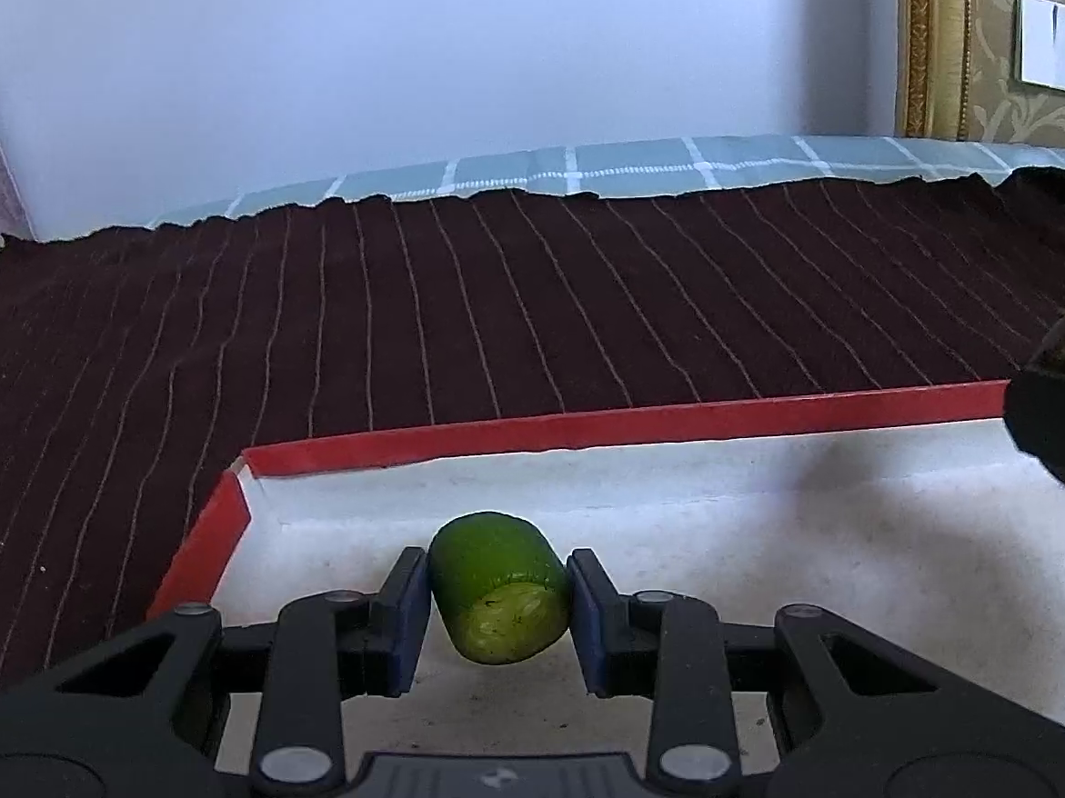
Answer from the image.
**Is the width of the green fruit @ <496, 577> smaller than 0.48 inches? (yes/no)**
no

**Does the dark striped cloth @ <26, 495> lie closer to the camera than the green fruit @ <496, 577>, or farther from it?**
farther

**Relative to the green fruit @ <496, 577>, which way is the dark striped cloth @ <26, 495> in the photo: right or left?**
left

